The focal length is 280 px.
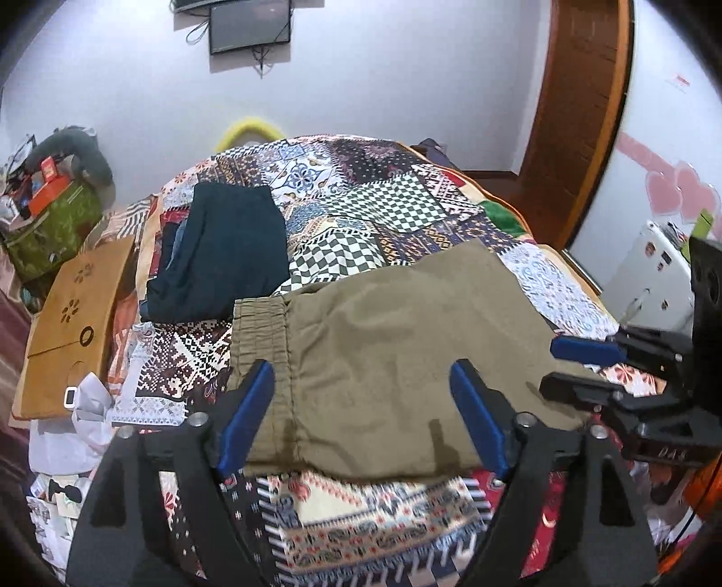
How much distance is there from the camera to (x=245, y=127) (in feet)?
3.932

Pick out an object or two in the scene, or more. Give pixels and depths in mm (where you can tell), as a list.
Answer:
- brown board [72,316]
- green bag [49,230]
- bed [406,198]: 626 mm
- dark folded garment [225,252]: 433 mm
- screen [251,22]
- gathered waistband [256,334]: 229 mm

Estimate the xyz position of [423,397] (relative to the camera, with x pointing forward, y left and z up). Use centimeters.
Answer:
(18.9, -4.4, -7.7)

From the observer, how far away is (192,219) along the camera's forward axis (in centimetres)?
45.5

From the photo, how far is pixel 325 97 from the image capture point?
1262 mm

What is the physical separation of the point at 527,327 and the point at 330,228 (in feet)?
1.095

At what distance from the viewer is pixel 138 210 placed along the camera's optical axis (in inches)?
27.85

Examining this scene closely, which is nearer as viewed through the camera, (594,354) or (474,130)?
(594,354)

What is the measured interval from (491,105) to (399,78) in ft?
2.722

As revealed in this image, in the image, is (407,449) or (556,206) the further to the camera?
(556,206)

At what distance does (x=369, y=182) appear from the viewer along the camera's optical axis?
0.685 meters

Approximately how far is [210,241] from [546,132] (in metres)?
2.420

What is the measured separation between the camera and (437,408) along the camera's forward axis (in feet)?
0.600

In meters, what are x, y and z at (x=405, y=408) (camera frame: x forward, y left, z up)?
(0.184, -0.031, -0.084)

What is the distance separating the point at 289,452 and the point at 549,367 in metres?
0.280

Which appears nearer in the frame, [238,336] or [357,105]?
[238,336]

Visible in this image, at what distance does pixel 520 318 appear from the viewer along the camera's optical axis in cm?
33.8

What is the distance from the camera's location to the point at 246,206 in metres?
0.520
